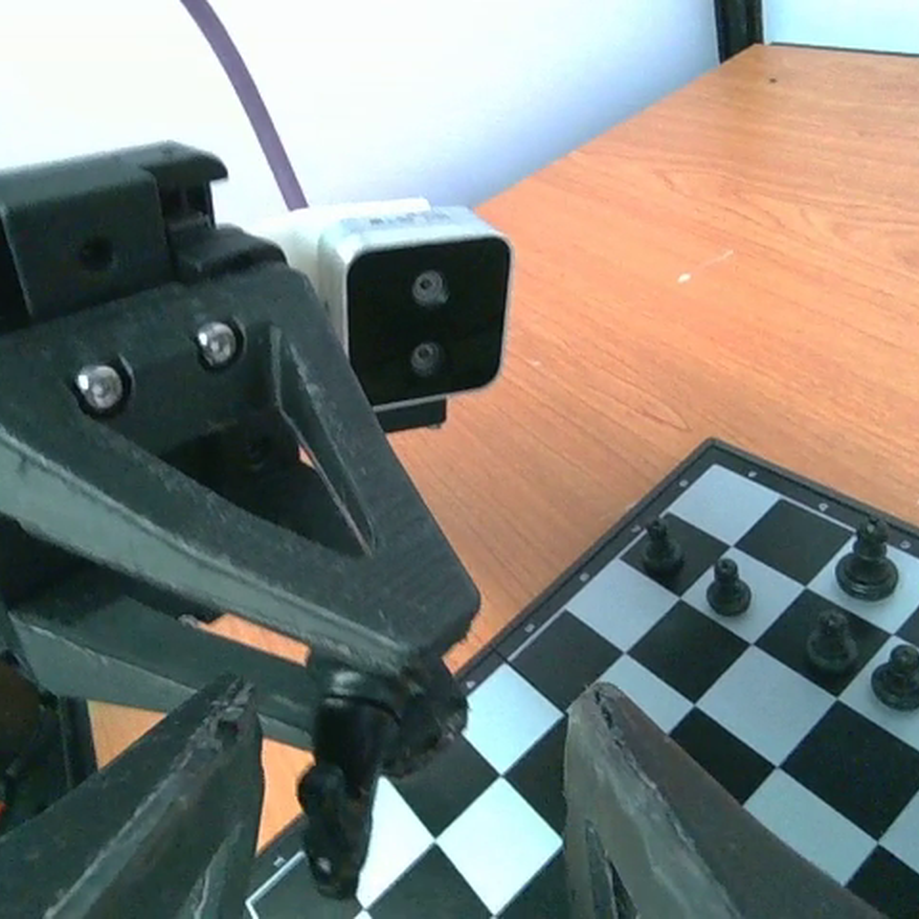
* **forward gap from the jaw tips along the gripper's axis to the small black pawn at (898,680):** 10.6 centimetres.
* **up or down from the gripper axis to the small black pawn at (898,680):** Down.
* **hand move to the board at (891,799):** Right 13.9 centimetres, down 11.8 centimetres, forward 7.9 centimetres.
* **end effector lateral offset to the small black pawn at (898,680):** Right 15.1 centimetres.
